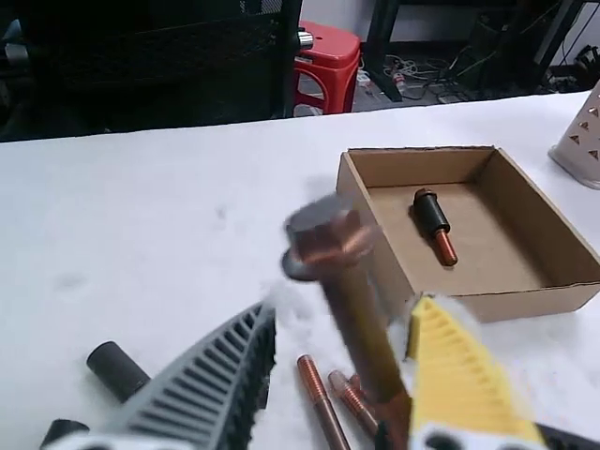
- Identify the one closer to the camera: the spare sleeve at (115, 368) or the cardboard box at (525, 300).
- The spare sleeve, I think.
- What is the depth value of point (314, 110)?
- Depth: 155.5 centimeters.
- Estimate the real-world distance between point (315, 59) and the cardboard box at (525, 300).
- I get 130.4 centimeters.
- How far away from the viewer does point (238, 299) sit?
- I'd estimate 29.4 centimeters.
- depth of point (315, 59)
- Somewhere near 143.0 centimeters.
